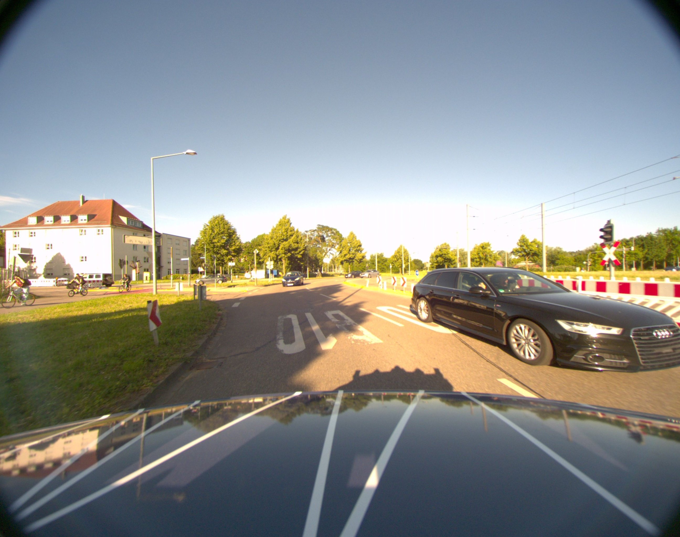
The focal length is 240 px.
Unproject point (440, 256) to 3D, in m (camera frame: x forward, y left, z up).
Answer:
(70.91, -29.58, 4.50)

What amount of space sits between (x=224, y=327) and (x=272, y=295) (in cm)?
896

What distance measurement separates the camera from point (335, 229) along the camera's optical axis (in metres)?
65.0

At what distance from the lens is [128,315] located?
28.9 feet

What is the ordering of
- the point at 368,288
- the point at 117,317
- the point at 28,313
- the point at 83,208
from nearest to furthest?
the point at 117,317 → the point at 28,313 → the point at 368,288 → the point at 83,208

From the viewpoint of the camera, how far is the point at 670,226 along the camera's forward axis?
247ft

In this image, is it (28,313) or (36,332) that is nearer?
(36,332)

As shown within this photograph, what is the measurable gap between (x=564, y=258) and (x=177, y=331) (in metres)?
92.9

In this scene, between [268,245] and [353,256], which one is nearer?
[268,245]

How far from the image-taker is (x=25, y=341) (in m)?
5.90

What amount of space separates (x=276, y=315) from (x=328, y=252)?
5277cm

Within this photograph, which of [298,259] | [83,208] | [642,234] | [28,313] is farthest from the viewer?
[642,234]

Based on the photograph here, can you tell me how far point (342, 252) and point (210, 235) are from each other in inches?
1171

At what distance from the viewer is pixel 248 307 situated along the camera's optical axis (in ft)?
36.2

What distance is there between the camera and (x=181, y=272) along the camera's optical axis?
6810 cm

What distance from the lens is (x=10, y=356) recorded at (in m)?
4.80

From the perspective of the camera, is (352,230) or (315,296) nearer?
(315,296)

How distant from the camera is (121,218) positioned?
5240 cm

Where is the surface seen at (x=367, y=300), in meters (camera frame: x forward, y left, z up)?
(11.53, -1.26, -1.42)

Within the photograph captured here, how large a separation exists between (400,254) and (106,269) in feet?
238

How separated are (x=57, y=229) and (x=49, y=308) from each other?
58430 millimetres

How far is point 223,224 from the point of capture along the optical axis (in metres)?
41.6

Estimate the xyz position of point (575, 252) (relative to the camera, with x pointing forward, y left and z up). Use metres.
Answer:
(73.97, -72.55, 5.74)
